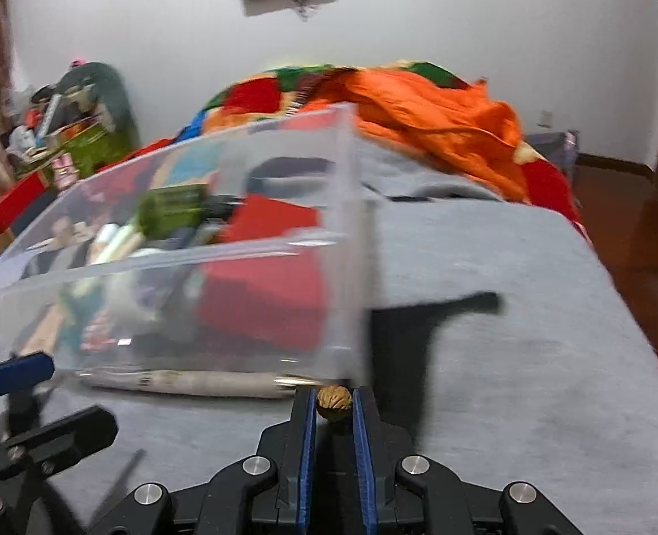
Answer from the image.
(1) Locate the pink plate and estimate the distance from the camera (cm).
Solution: I can't answer that: there isn't a pink plate in the photo.
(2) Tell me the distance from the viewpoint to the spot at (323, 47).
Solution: 143.8 centimeters
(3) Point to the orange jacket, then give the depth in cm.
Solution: (437, 111), 42.7 centimeters
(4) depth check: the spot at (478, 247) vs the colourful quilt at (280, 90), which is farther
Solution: The colourful quilt at (280, 90)
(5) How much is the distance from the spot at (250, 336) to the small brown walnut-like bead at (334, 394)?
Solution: 3.9 centimeters
